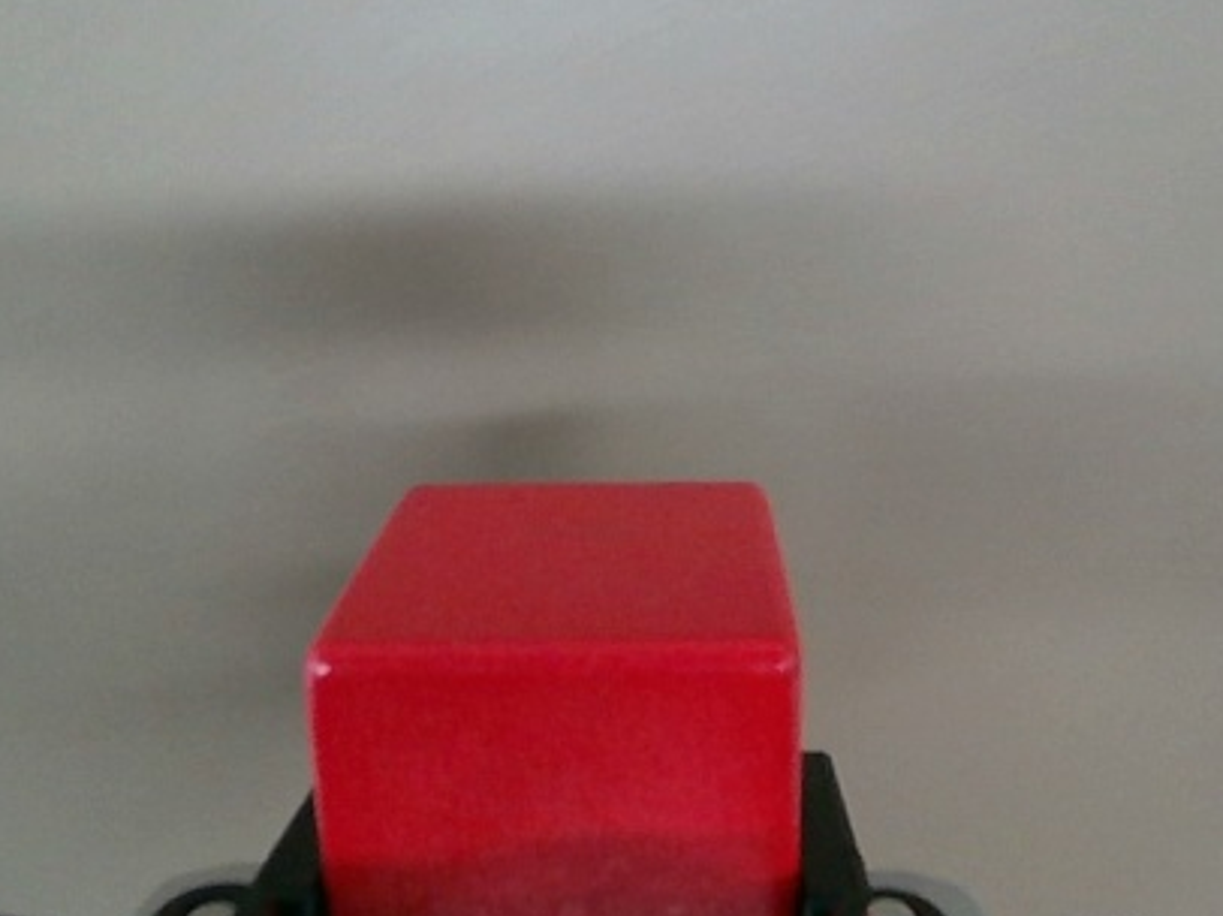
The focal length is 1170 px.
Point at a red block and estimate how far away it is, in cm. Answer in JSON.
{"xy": [555, 670], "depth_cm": 12.1}
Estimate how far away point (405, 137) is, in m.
0.239
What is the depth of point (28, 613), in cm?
25.4
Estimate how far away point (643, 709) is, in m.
0.122
